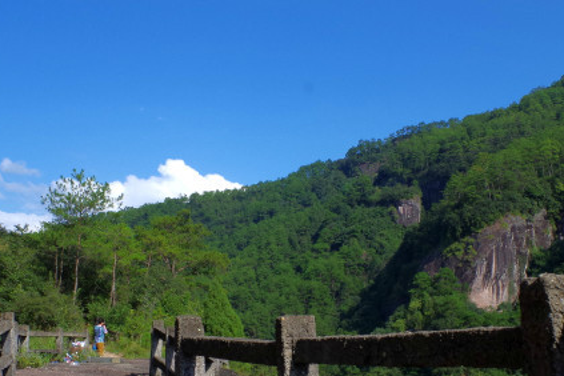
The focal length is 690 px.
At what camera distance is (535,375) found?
2272 mm

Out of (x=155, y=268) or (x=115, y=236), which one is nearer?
(x=115, y=236)

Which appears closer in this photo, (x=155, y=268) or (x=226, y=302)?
(x=226, y=302)

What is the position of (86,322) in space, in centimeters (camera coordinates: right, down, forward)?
(-1009, 690, 3536)

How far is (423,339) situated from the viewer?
288 centimetres

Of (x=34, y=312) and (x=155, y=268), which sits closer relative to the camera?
(x=34, y=312)

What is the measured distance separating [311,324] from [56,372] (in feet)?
39.8

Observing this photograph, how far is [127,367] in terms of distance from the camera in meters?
17.0

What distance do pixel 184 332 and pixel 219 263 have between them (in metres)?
54.6

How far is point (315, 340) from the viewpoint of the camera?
3.76m

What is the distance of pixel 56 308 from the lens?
29732 millimetres

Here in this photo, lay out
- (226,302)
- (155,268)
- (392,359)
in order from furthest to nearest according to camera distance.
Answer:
1. (155,268)
2. (226,302)
3. (392,359)

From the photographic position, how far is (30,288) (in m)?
33.3

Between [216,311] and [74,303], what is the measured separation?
7.64m

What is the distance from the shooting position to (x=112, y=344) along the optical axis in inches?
1147

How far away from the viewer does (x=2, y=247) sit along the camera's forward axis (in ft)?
132

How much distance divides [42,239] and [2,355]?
30651 mm

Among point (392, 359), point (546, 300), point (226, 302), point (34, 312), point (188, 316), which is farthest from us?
point (226, 302)

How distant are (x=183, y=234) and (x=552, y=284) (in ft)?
193

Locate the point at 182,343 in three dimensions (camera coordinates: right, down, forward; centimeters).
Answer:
(-84, 130, 575)

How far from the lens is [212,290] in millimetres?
46590

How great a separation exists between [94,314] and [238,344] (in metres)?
33.3

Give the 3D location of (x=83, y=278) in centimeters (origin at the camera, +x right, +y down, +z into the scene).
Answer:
(-1199, 543, 4151)
